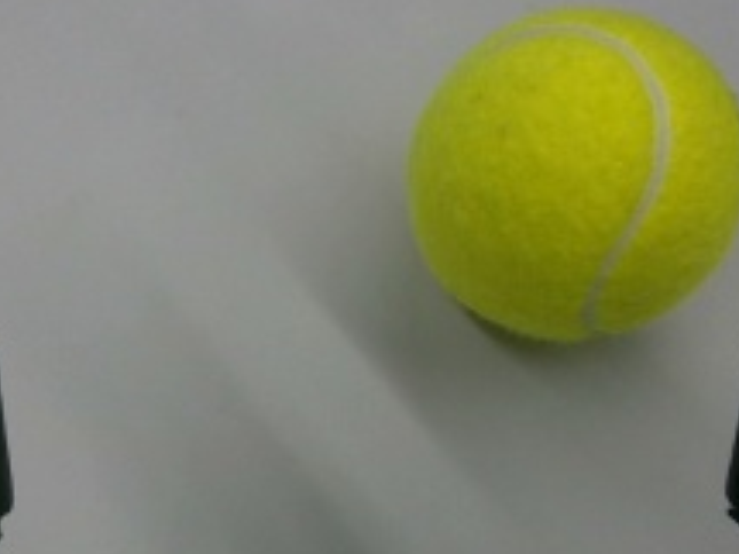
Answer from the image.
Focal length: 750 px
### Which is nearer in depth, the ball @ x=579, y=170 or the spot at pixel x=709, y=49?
The ball @ x=579, y=170.

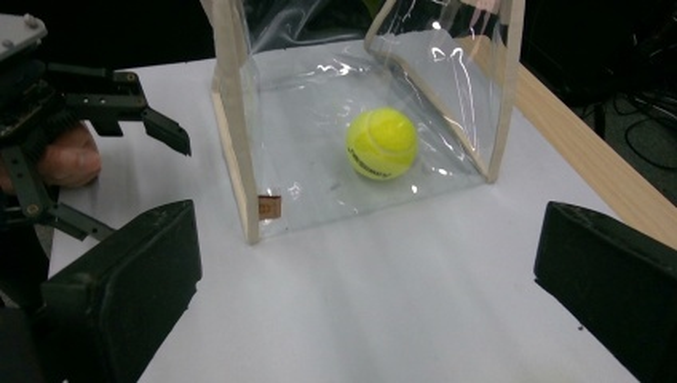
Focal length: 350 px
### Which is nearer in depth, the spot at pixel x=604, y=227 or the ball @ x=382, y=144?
The spot at pixel x=604, y=227.

